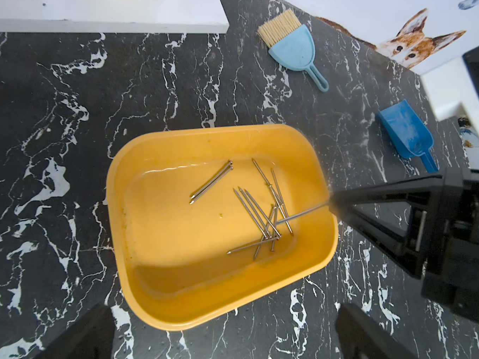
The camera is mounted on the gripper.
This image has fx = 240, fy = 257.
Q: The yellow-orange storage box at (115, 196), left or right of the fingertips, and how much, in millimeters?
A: left by 93 mm
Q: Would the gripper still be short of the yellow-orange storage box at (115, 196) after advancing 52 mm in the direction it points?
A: yes
